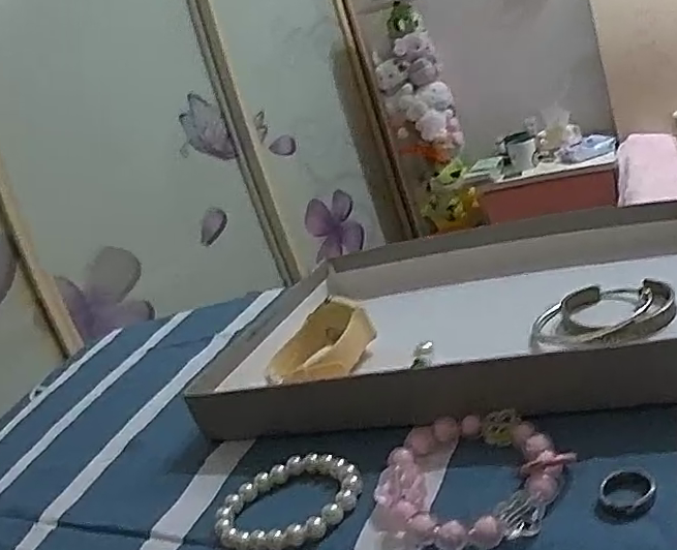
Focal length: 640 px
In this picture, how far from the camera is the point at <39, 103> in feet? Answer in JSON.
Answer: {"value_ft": 3.9}
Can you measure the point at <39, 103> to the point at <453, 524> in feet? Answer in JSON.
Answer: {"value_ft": 4.2}
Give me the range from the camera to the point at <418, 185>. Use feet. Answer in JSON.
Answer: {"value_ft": 7.8}
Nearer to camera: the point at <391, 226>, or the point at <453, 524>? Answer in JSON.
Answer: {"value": "point at <453, 524>"}
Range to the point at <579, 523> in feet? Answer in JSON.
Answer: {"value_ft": 0.7}
